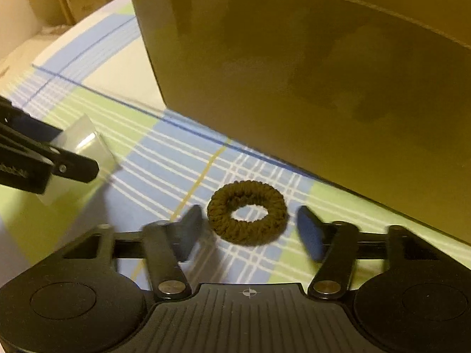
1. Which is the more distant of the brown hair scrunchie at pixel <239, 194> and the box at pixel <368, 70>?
The brown hair scrunchie
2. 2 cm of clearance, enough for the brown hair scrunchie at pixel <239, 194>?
No
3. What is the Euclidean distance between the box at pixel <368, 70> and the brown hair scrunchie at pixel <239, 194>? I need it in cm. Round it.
Approx. 11 cm
